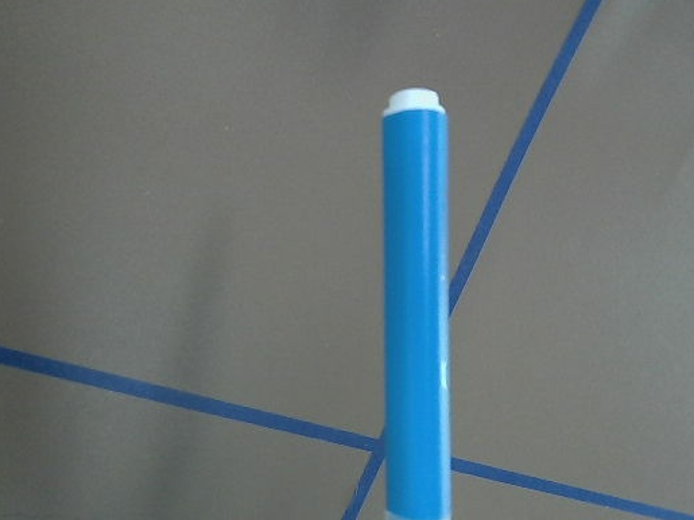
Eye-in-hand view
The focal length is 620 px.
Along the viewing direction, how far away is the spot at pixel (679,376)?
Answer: Around 45.7 cm
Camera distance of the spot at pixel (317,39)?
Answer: Around 32.8 cm
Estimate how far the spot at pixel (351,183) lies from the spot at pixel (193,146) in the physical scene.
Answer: Around 8.8 cm
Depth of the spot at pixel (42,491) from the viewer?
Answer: Around 36.4 cm
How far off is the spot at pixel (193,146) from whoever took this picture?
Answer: Around 32.8 cm
